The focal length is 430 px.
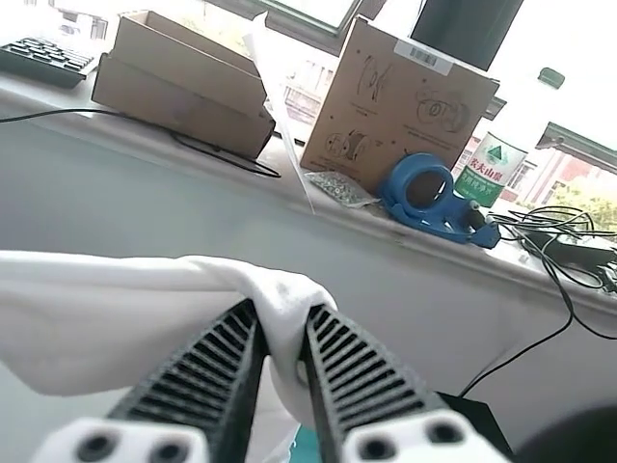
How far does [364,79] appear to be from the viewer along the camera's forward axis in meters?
0.492

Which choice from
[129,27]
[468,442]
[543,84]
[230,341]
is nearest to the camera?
[468,442]

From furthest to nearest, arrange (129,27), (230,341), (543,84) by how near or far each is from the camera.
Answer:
1. (543,84)
2. (129,27)
3. (230,341)

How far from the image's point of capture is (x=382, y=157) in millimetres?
539

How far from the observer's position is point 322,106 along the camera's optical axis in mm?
505

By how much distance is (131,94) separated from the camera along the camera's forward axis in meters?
0.456

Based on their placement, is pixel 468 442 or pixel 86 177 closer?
pixel 468 442

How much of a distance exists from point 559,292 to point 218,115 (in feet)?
1.612

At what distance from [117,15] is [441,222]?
0.430 metres

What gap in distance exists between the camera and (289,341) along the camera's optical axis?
0.398ft

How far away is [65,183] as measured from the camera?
0.500 metres

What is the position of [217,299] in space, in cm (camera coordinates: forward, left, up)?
(13.4, 3.2, -2.1)

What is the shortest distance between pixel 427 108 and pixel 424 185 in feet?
0.320

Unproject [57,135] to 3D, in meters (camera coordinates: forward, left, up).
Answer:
(0.471, 0.284, 0.104)

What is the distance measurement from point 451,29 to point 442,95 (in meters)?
0.122

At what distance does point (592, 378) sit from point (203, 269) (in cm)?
74.7

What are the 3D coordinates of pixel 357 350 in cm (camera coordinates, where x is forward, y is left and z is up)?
(10.2, -0.9, -2.8)

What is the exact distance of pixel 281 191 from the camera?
500 mm

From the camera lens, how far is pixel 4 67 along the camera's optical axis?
1.523ft

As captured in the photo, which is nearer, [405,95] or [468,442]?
[468,442]

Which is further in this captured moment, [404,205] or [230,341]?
[404,205]

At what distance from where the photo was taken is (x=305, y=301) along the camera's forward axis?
12.6 cm

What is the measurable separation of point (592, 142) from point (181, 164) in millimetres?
852
